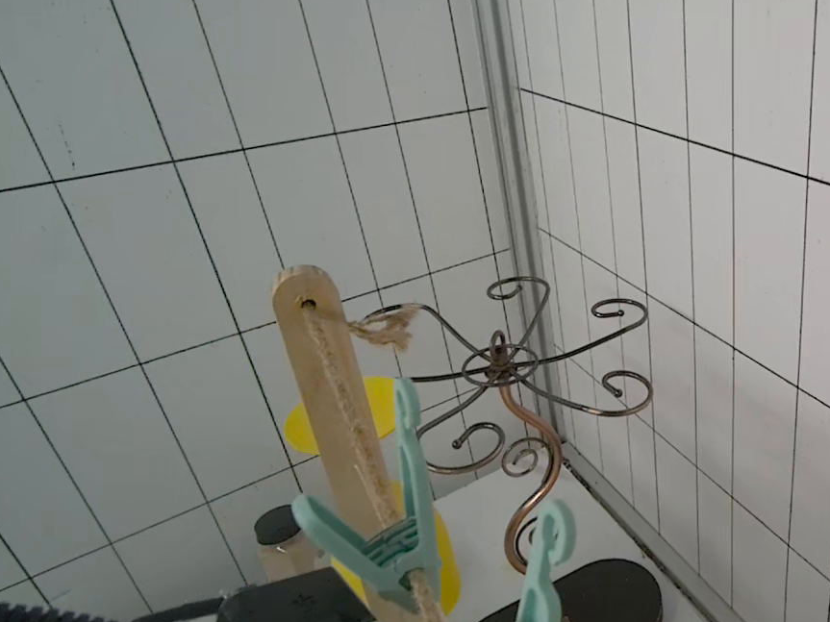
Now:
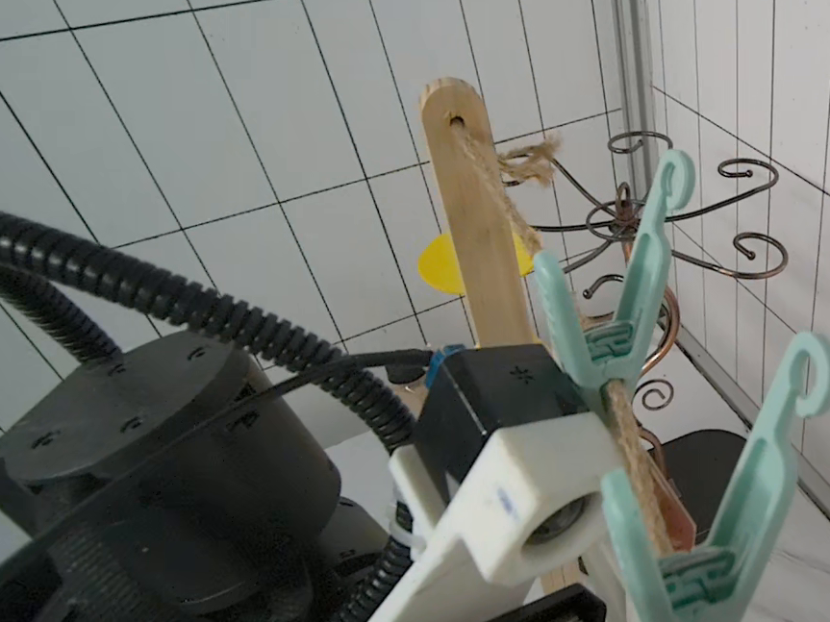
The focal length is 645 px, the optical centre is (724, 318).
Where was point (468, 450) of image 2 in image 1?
moved
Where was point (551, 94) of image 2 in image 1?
[437, 240]
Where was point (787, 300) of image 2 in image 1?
[672, 424]
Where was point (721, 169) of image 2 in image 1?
[594, 310]
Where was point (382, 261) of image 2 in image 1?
[255, 414]
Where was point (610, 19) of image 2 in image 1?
[494, 169]
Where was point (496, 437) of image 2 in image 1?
moved
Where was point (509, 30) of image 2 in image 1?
[393, 184]
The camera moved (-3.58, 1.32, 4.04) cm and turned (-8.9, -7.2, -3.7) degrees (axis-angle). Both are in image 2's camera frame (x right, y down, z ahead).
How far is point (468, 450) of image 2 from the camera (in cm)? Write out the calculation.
Match in image 1: it moved, so can't triangulate
Depth by eye ≈ 13.9 cm
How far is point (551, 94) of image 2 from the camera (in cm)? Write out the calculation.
Match in image 1: (437, 240)
Lens distortion: small, but non-square pixels can throw off triangulation
Depth by eye ≈ 75.0 cm
